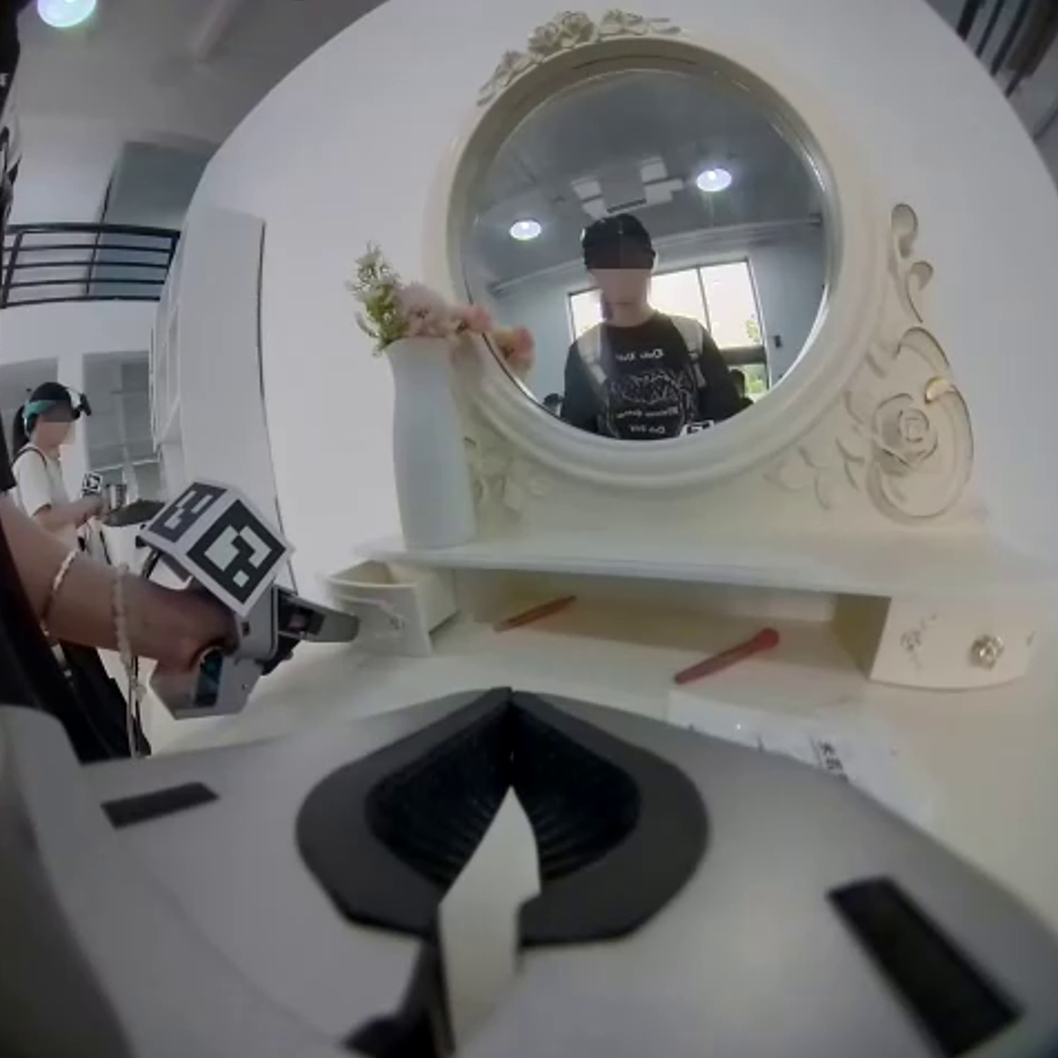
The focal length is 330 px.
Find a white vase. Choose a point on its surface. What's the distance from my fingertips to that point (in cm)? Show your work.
Where the fingertips would meet: at (506, 690), depth ≈ 10.7 cm
White vase: at (430, 447), depth ≈ 35.0 cm
Ahead = object depth - fingertip depth = 35.0 - 10.7 = 24.3 cm
Right of the fingertips ≈ -9.8 cm
Down from the fingertips ≈ -14.5 cm
Total distance = √(ahead² + right² + down²) = √(24.3² + (-9.8)² + (-14.5)²) = 29.9 cm
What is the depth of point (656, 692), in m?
0.230
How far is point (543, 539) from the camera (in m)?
0.378
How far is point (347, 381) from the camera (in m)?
0.601
